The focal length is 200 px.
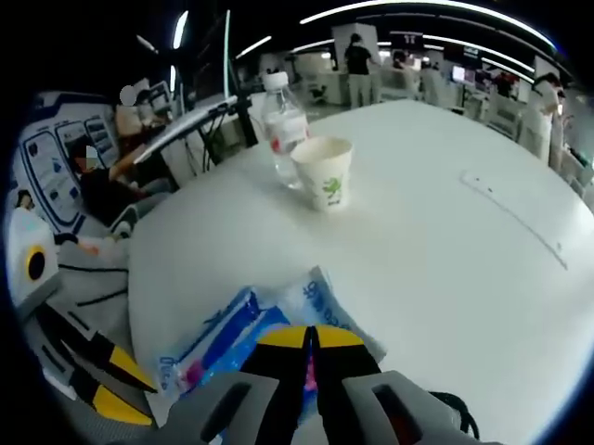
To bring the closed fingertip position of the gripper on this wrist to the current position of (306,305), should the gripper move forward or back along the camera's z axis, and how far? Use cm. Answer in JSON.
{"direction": "forward", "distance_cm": 3.6}

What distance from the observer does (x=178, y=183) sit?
1.523m

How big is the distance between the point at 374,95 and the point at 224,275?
9.924ft

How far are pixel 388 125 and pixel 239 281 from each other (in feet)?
1.698

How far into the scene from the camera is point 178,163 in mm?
1425

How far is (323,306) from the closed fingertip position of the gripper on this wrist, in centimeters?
2.7

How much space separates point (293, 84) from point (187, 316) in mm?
4498

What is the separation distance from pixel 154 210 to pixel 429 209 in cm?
55.1

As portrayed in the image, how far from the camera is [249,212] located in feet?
0.928

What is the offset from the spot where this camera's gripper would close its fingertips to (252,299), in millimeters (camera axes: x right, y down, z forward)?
(-61, 8, 44)

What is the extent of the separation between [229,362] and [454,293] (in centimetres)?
21.8

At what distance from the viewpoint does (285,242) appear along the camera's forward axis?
232 mm

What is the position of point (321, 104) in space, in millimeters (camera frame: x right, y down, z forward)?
(307, -2487, 3240)

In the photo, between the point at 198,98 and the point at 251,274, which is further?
the point at 198,98

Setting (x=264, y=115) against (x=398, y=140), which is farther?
(x=398, y=140)

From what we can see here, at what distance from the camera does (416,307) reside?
0.151 meters

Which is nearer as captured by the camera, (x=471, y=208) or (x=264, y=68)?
(x=471, y=208)

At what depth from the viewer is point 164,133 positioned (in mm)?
327

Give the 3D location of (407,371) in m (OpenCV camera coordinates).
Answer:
(0.084, 0.115, 0.115)

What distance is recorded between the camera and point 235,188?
0.341 metres

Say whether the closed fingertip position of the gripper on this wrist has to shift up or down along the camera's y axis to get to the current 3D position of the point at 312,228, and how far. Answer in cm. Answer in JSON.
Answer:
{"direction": "up", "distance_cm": 5.9}

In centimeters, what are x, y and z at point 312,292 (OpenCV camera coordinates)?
(0.6, 5.3, 16.7)

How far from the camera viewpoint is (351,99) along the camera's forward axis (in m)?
2.713

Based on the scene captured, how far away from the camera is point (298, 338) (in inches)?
3.44

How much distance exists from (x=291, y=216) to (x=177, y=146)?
1.695m

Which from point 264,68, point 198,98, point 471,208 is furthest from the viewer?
point 264,68

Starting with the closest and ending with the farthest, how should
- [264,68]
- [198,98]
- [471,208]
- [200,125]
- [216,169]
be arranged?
[471,208]
[200,125]
[216,169]
[198,98]
[264,68]
